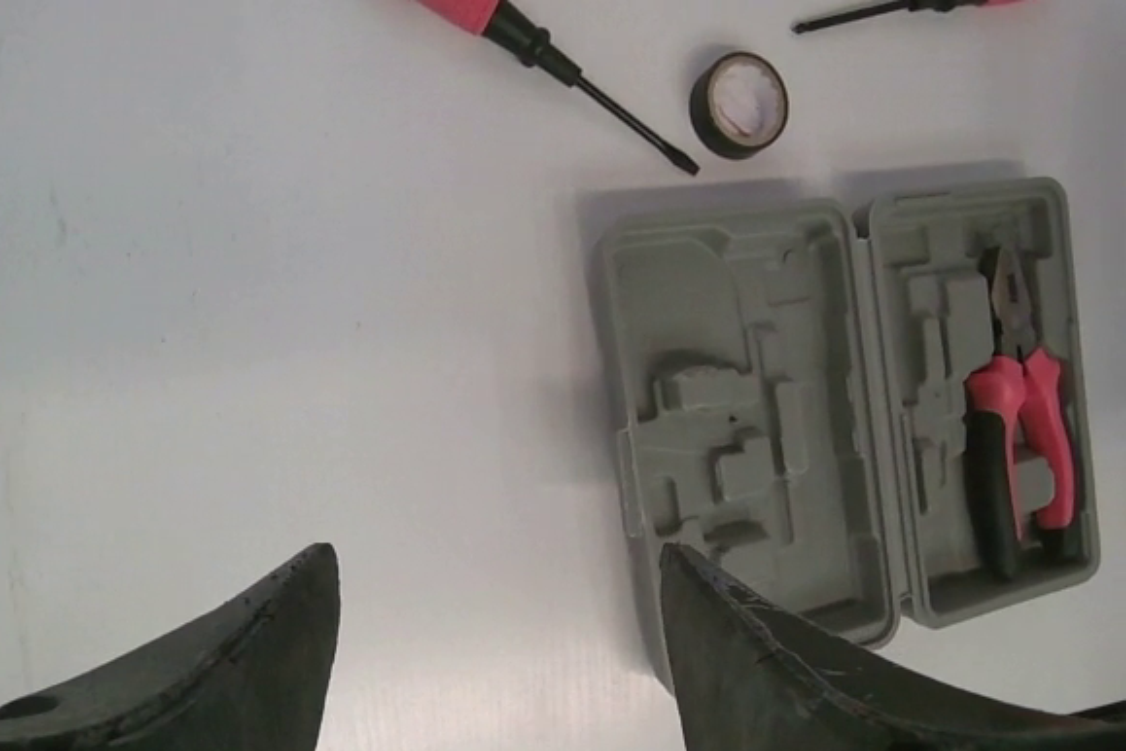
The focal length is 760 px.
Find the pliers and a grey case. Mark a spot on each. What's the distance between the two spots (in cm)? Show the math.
Pliers: pixel (1016, 390), depth ~ 35.6 cm
Grey case: pixel (790, 349), depth ~ 34.1 cm
Offset across the image ~ 11.5 cm
Depth offset = 35.6 - 34.1 = 1.5 cm
Distance = sqrt(offset across the image**2 + depth offset**2) = sqrt(11.5**2 + 1.5**2) = 11.6 cm
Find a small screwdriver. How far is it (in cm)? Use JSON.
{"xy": [531, 39], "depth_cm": 29.3}
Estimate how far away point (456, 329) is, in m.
0.302
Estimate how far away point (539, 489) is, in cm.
31.5
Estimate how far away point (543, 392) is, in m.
0.314
